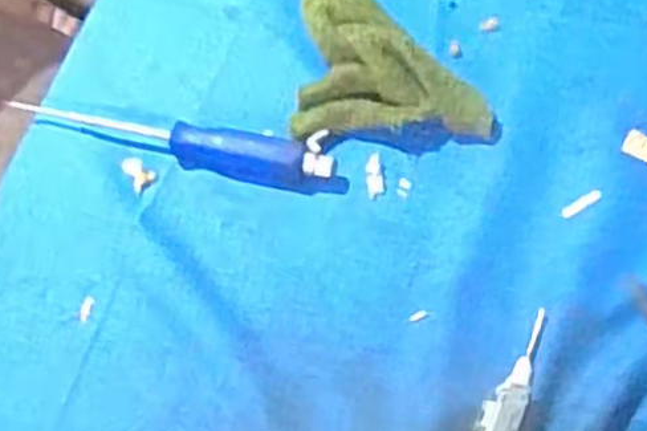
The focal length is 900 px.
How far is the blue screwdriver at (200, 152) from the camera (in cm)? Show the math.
Edges: (9, 105), (335, 165)
True span parallel to the image plane: about 17.9 cm
Span in pixels = sqrt((335 - 9)^2 + (165 - 105)^2) = 331 px
Depth = focal length * true span / span in pixels = 900 * 17.9 / 331 = 48.7 cm
